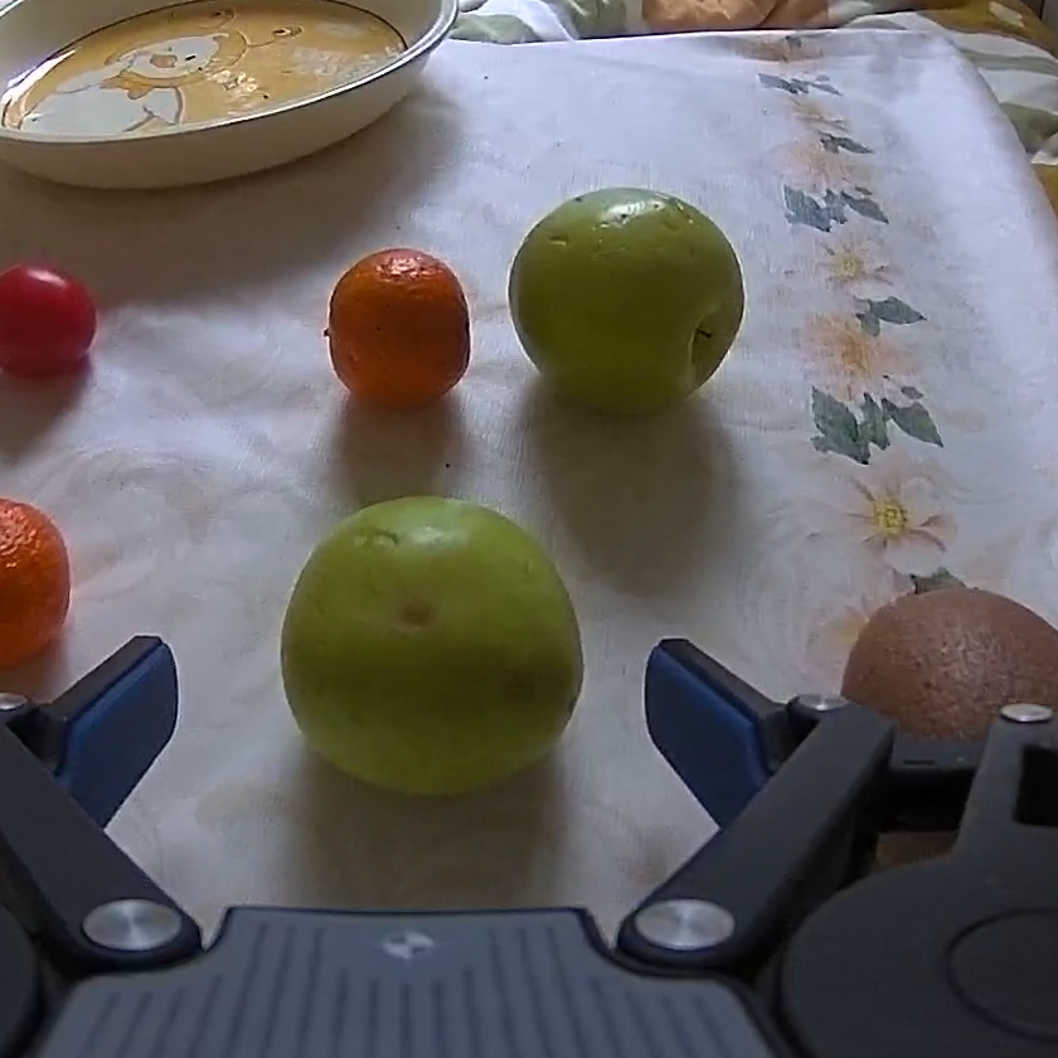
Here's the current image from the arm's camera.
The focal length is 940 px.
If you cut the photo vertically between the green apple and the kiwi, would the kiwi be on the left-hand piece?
No
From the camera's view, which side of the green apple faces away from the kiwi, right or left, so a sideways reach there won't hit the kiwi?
Left
